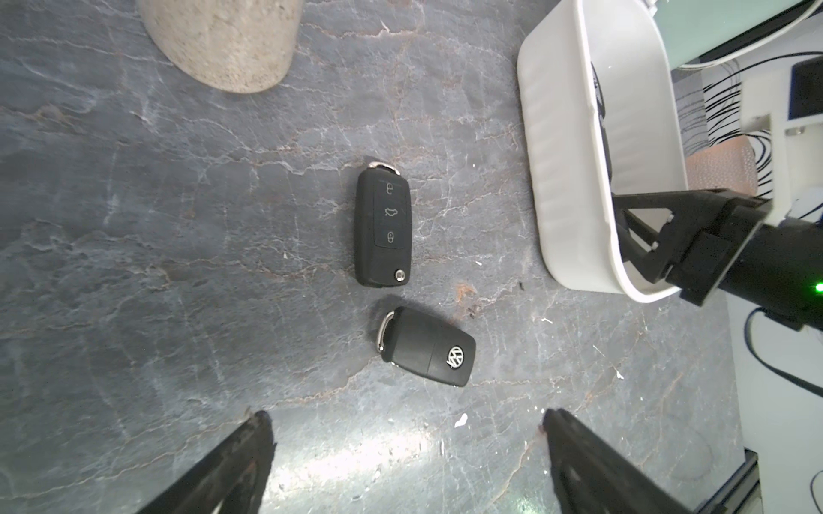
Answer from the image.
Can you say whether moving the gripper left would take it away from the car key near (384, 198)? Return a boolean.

false

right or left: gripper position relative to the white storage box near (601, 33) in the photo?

left

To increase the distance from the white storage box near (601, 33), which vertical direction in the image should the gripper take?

down

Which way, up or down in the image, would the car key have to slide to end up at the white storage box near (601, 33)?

up

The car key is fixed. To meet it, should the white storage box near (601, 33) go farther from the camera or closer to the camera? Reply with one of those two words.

closer

